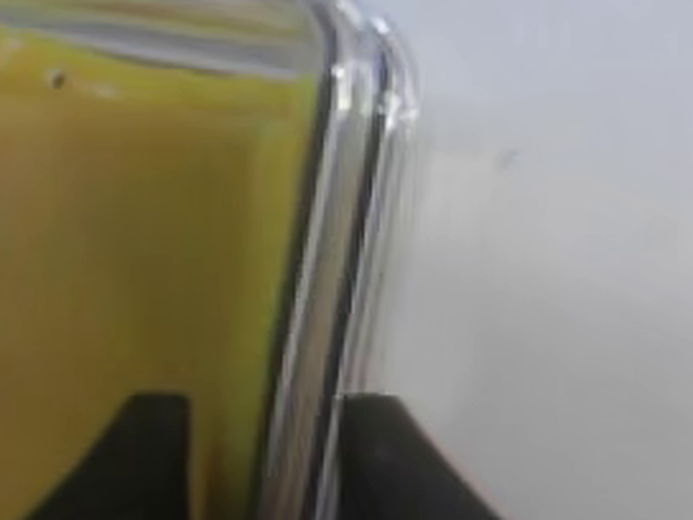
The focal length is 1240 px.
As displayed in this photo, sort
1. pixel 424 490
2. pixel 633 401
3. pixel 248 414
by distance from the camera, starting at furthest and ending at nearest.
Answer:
pixel 633 401 > pixel 248 414 > pixel 424 490

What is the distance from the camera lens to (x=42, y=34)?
15.8cm

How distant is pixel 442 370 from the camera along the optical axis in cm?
18.0

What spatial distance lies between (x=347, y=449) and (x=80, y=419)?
5.6cm

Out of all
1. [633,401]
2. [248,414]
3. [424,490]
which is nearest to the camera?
[424,490]

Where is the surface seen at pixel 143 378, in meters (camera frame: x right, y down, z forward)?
(-0.024, 0.014, 0.148)

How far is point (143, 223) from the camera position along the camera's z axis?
0.487ft

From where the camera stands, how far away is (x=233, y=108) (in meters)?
0.15

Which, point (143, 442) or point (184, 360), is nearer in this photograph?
point (143, 442)

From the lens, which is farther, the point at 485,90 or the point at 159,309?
the point at 485,90

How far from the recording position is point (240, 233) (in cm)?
14.5

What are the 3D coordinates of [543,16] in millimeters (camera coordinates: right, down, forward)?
(27, -34, 175)

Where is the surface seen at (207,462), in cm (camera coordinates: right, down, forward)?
(-1.6, 2.4, 14.5)

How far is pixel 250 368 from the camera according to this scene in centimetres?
14.4

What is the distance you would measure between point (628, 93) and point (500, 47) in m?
0.02

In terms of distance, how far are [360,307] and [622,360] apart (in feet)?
0.12

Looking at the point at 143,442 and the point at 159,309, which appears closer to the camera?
the point at 143,442

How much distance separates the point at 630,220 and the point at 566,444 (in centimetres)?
3.2

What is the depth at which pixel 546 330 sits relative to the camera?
6.95 inches

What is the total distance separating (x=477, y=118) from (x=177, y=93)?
4.9cm

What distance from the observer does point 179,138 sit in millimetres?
148

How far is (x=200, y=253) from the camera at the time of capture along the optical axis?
14.6cm

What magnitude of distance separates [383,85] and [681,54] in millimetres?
41
